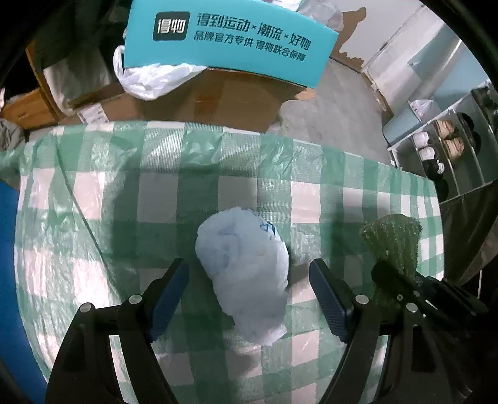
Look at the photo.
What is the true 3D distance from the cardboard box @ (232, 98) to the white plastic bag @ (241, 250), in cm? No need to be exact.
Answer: about 34 cm
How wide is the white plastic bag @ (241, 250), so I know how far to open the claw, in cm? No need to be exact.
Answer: about 5 cm
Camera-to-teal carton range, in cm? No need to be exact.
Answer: about 22 cm
